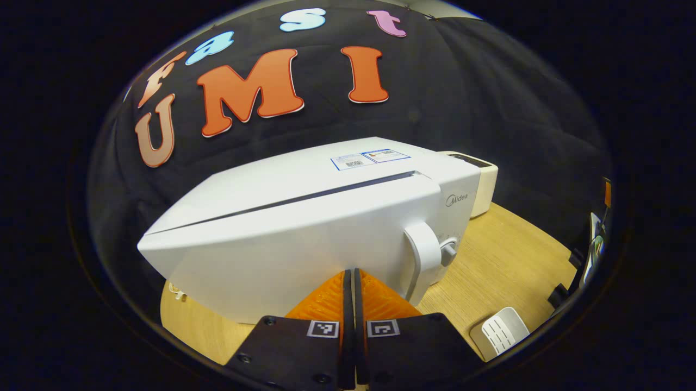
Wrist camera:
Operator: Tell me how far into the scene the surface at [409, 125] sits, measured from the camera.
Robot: The camera is 62.3 cm from the surface at [409, 125].
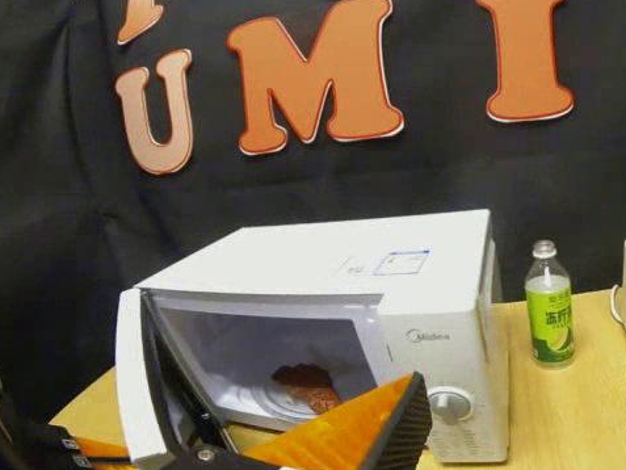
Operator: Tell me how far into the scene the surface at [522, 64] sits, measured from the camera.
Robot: The camera is 59.1 cm from the surface at [522, 64].
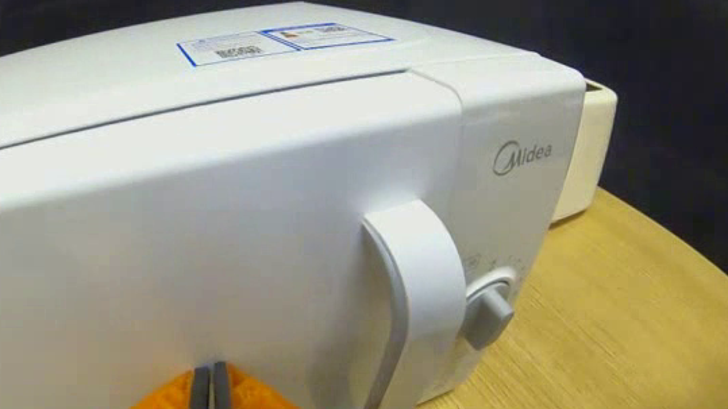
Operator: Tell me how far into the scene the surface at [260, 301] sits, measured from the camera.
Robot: The camera is 12.5 cm from the surface at [260, 301].
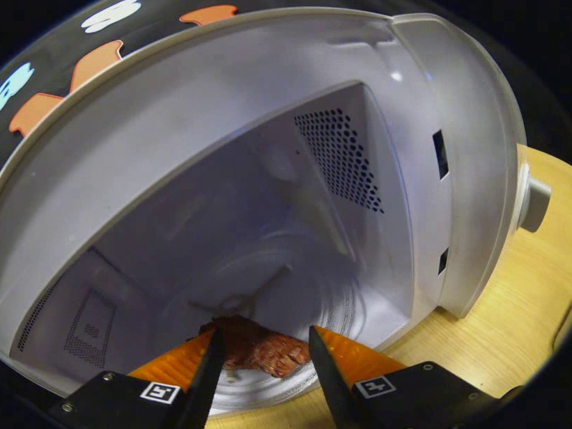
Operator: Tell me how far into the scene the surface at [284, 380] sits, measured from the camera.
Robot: The camera is 13.6 cm from the surface at [284, 380].
